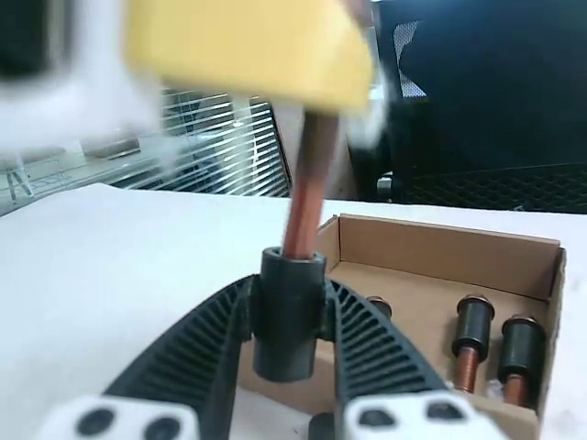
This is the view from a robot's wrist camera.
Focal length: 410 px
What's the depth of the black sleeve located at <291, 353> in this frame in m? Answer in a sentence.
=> From the viewpoint of this photo, the black sleeve located at <291, 353> is 0.126 metres away.
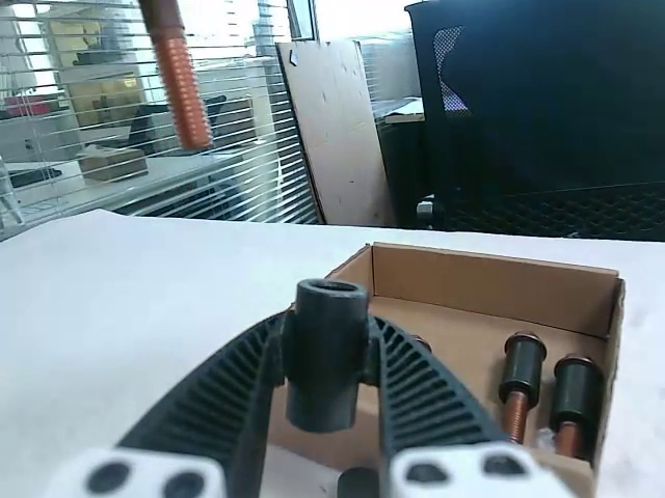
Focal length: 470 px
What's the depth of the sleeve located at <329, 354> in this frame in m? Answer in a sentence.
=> From the viewpoint of this photo, the sleeve located at <329, 354> is 0.118 metres away.
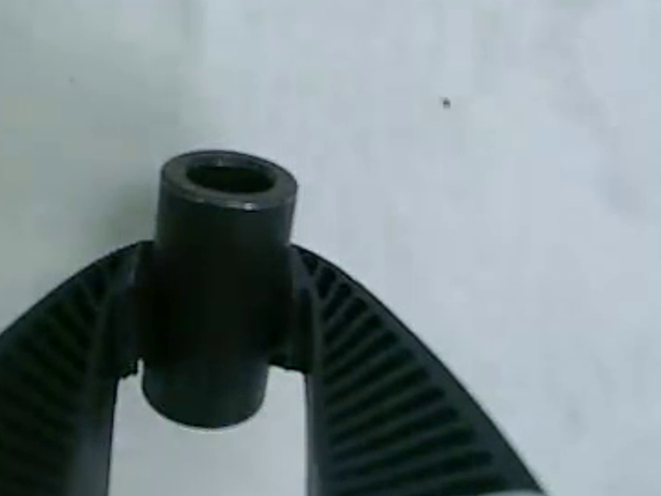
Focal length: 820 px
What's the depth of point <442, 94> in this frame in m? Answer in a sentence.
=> From the viewpoint of this photo, point <442, 94> is 0.134 metres away.
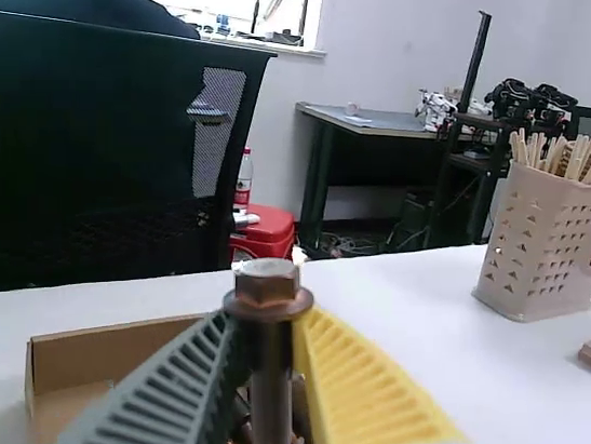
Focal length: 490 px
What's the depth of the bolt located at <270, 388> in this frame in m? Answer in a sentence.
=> From the viewpoint of this photo, the bolt located at <270, 388> is 0.124 metres away.
